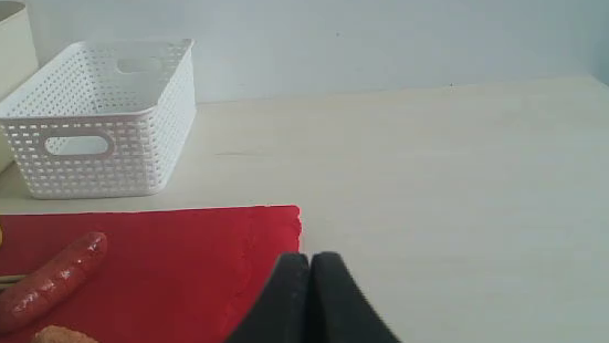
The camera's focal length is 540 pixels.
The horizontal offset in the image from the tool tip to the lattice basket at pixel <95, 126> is 17.9 cm to the left.
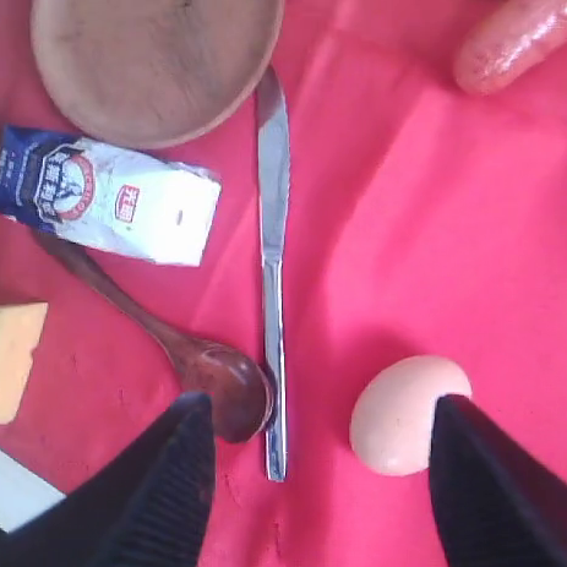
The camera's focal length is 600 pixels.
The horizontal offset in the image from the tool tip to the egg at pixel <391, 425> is 2.8 cm to the right.
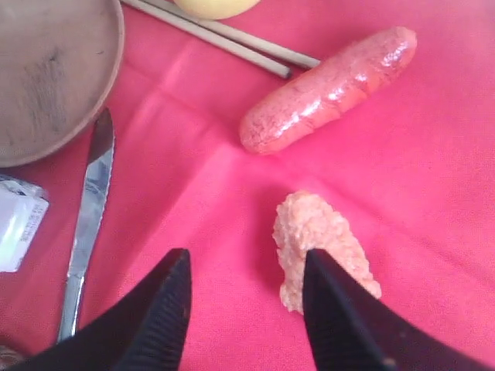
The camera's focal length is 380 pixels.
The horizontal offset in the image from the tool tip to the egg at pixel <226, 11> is 1.1 cm to the left.
